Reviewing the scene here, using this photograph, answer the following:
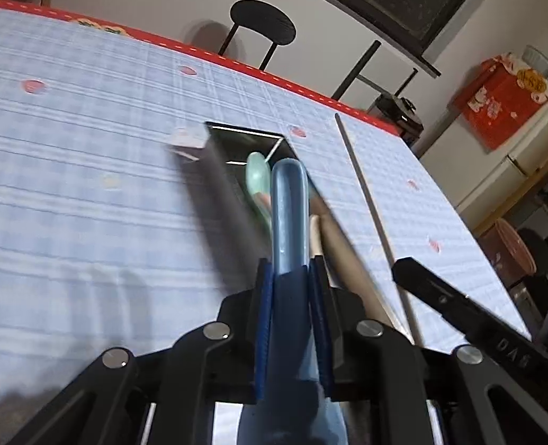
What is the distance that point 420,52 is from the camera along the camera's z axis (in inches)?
60.38

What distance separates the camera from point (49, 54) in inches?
10.81

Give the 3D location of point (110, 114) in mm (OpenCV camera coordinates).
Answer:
(-162, -101, 278)

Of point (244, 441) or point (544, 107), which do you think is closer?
point (244, 441)

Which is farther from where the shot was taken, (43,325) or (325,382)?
(43,325)

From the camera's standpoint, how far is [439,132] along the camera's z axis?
1.918 meters

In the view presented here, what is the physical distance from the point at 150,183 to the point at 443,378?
0.249 meters

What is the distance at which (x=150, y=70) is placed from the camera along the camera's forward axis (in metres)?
0.364

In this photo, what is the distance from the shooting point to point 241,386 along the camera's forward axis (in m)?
0.068

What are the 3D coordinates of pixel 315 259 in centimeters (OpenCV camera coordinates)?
(1.5, 1.4, 12.0)

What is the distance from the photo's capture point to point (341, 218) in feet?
1.224

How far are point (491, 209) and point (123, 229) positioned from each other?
219.4cm

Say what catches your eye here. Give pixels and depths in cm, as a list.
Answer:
- blue spoon (289,209): 14.2 cm

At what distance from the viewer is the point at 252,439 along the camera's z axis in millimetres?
86

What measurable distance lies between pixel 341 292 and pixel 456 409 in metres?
0.052

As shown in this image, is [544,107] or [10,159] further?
[544,107]

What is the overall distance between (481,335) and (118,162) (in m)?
0.284

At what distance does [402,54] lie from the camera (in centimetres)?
142.0
